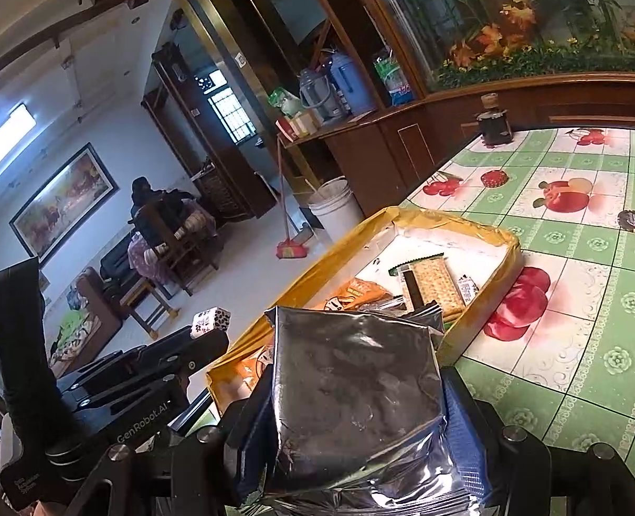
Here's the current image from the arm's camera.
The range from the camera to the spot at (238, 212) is 413 centimetres.
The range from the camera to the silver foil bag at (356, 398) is 9 centimetres.
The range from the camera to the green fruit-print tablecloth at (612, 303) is 17 centimetres.
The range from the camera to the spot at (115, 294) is 383 centimetres.
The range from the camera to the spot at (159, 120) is 417 centimetres.
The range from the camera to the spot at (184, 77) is 313 centimetres.
